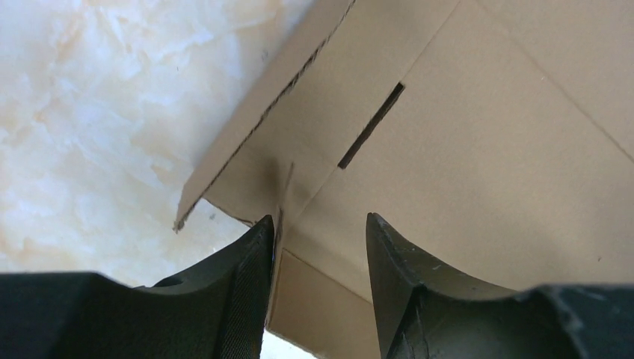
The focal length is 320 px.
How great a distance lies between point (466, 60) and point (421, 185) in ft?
0.270

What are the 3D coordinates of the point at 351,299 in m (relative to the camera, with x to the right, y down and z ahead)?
(0.019, 0.078, 0.209)

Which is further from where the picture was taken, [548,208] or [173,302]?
[548,208]

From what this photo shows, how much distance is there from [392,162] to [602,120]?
147mm

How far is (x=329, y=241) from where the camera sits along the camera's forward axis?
0.686ft

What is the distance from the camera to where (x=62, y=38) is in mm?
173

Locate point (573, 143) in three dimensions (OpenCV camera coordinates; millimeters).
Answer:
(169, -24, 215)

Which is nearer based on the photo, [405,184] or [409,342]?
[409,342]

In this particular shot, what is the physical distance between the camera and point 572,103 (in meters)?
0.210

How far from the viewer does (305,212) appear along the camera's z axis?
8.03 inches

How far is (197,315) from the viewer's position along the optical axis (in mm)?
56

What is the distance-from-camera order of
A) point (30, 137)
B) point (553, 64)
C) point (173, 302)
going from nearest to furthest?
point (173, 302)
point (30, 137)
point (553, 64)

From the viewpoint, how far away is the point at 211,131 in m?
0.190

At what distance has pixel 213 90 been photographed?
0.186 meters

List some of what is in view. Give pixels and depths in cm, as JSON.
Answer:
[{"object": "slotted panel", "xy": [487, 188], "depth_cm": 21.5}]

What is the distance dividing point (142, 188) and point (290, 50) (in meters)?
0.120

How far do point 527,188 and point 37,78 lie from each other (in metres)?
0.305

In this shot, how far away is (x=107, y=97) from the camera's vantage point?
0.180 metres
